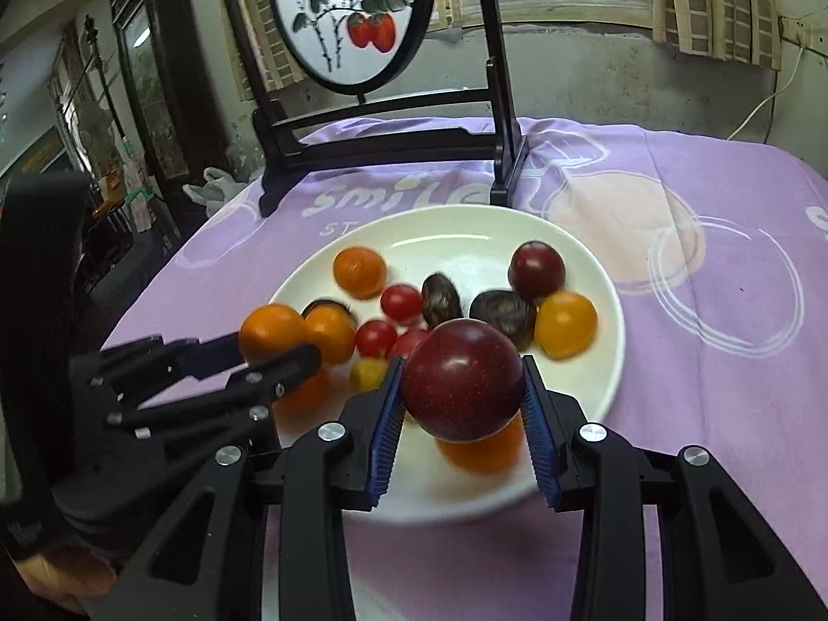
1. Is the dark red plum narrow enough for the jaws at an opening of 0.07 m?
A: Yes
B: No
A: Yes
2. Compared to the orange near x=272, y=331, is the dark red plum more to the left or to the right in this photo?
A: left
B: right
B: right
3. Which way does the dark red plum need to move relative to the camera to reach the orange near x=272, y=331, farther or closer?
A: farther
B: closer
A: farther
